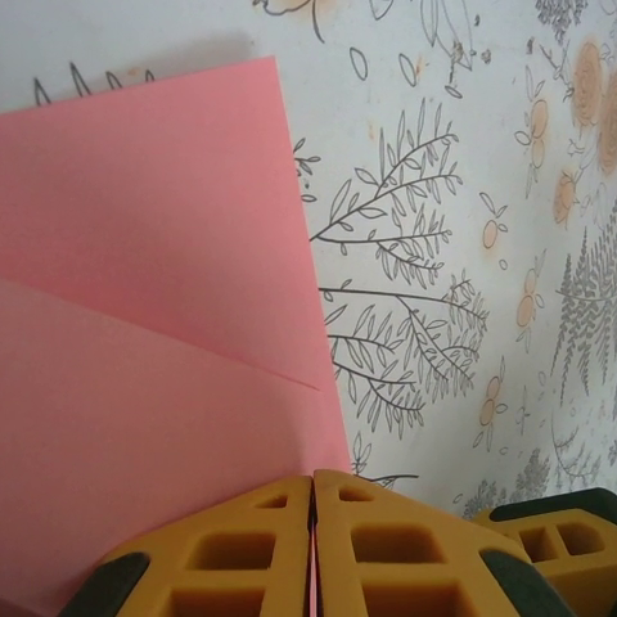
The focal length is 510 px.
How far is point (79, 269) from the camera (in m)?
0.061
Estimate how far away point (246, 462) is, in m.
0.083
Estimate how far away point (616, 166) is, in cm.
21.9
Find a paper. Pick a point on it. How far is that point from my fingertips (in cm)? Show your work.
Where the fingertips would meet: pixel (313, 497), depth ≈ 9.3 cm
Paper: pixel (116, 369), depth ≈ 6.6 cm
Forward = object depth - fingertip depth = 6.6 - 9.3 = -2.7 cm
Right of the fingertips ≈ -2.6 cm
Down from the fingertips ≈ -2.7 cm
Total distance = sqrt(forward^2 + right^2 + down^2) = sqrt((-2.7)^2 + (-2.6)^2 + (-2.7)^2) = 4.6 cm
